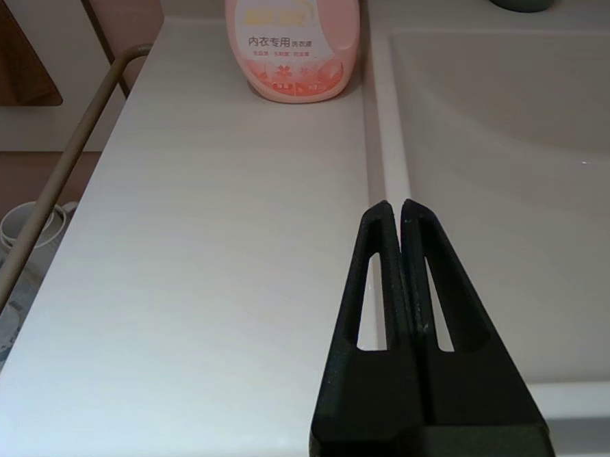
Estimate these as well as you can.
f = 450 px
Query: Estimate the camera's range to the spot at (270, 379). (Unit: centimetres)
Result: about 28.9cm
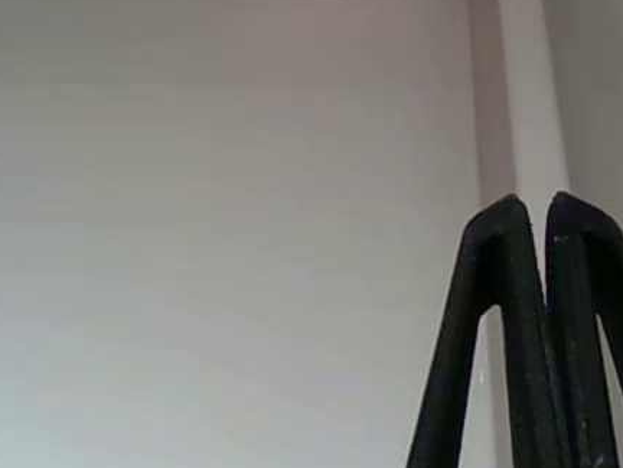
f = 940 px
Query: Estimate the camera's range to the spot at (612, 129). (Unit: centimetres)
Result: about 41.4cm
